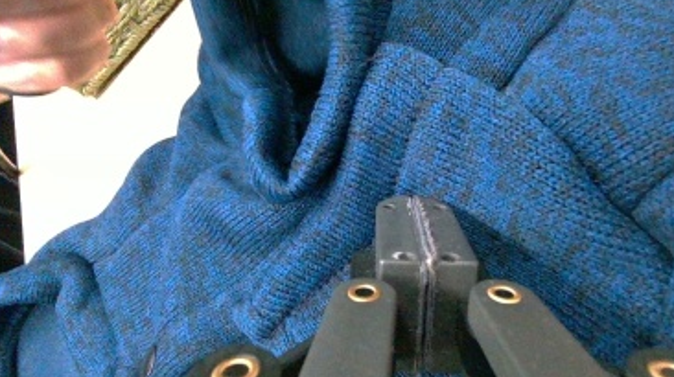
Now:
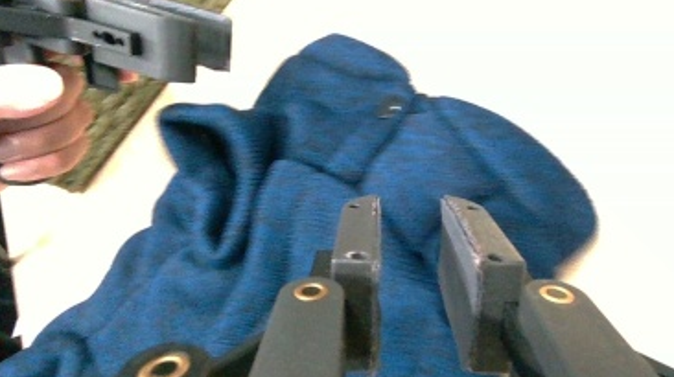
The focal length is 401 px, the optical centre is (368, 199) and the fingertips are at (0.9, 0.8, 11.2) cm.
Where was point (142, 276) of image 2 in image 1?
[165, 195]
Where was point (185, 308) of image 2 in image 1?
[218, 242]
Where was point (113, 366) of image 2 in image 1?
[122, 305]
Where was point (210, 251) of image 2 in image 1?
[273, 180]
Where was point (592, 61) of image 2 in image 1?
out of view
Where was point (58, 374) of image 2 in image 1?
[57, 302]
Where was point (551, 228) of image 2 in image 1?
out of view
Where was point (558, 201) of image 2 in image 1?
out of view
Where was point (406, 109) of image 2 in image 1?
out of view
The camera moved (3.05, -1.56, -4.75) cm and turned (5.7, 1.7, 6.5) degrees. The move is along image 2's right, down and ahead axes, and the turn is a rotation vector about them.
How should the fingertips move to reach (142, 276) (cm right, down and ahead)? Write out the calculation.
Same point in image 1: (165, 195)
Lens distortion: small
Without the rotation = (165, 195) rotated by (-5.7, -1.7, -6.5) degrees = (152, 259)
Disparity in y = 259 - 276 = -17 px
Pixels from centre = 259 - 199 = 60 px
Depth = (focal length × move down - pixels from centre × move ahead) / disparity = (401 × (-1.56) - 60 × (-4.75)) / (-17) = (-625.56 - (-285)) / (-17) = -340.56 / (-17) = 20.0 cm
Right of the camera = (x - centre x) × depth / focal length = (142 - 368) × 20.0 / 401 = -11.3 cm
Down from the camera = (y - centre y) × depth / focal length = (276 - 199) × 20.0 / 401 = 3.8 cm
From the fingertips = (right, down, depth) - fingertips = (-11.3, 3.8, 20.0) - (0.9, 0.8, 11.2) = (-12.2, 3.0, 8.8) cm
Would closing now pinch that exact spot? no
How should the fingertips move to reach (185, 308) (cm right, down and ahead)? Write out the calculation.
Same point in image 1: (218, 242)
Lens distortion: small
Without the rotation = (218, 242) rotated by (-5.7, -1.7, -6.5) degrees = (210, 302)
Disparity in x = 210 - 185 = 25 px
Pixels from centre = 210 - 368 = -158 px
Depth = (focal length × move right - pixels from centre × move ahead) / disparity = (401 × 3.05 - (-158) × (-4.75)) / 25 = (1223.05 - 750.5) / 25 = 472.55 / 25 = 18.9 cm
Right of the camera = (x - centre x) × depth / focal length = (185 - 368) × 18.9 / 401 = -8.6 cm
Down from the camera = (y - centre y) × depth / focal length = (308 - 199) × 18.9 / 401 = 5.1 cm
From the fingertips = (right, down, depth) - fingertips = (-8.6, 5.1, 18.9) - (0.9, 0.8, 11.2) = (-9.5, 4.3, 7.7) cm
Would closing now pinch that exact spot? no
